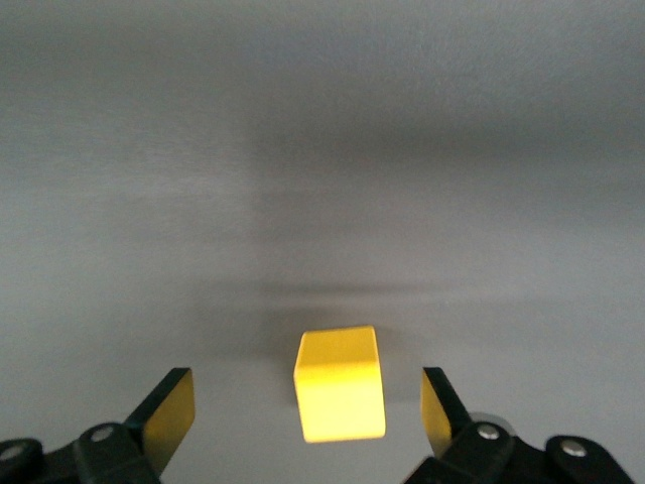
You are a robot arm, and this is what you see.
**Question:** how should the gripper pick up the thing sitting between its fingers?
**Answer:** centre it, then squeeze opposite sides gently

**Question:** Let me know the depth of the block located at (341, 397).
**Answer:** 22.7 cm.

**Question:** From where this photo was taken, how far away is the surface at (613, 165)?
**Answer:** 24.2 cm.

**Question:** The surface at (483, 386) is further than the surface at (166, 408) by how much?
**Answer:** 15.0 cm.

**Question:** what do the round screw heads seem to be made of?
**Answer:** they look like they're made of shiny metal.

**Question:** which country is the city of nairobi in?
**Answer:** kenya

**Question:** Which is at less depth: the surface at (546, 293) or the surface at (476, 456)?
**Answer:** The surface at (476, 456).

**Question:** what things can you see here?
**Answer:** a yellow block, two black gripper fingers with yellow pads, a grey surface

